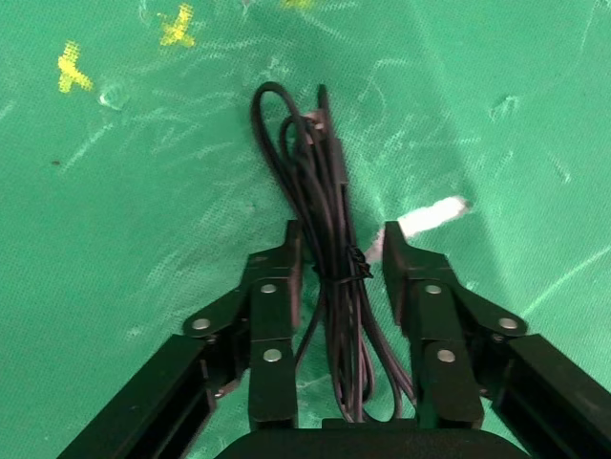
Compute the depth of the point at (107, 137) in camera coordinates. Measure in centimeters. Digits only.

16.1

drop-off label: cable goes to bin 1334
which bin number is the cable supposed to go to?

it should go to bin 1334.

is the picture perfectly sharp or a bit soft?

a bit soft

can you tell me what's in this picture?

a bundled dark cable lies between two black gripper fingers on a scuffed green surface with some yellow and white marks.

i need the depth for the point at (401, 113)
Measure in centimeters. Digits only.

16.9

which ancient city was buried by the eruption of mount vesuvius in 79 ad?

pompeii

How far is the white scrap near (432, 216) from where the picture was taken, in centimeters? Digits only.

17.2

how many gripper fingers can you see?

two

Estimate the camera's range to the point at (29, 33). Measure in centimeters. Digits only.

15.7

